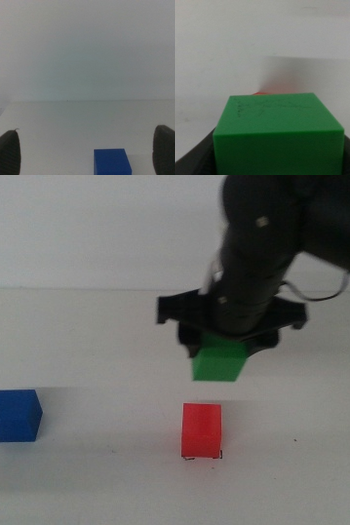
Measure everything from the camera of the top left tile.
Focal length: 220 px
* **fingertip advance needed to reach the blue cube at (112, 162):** 6.8 inches
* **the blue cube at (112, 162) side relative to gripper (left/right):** right
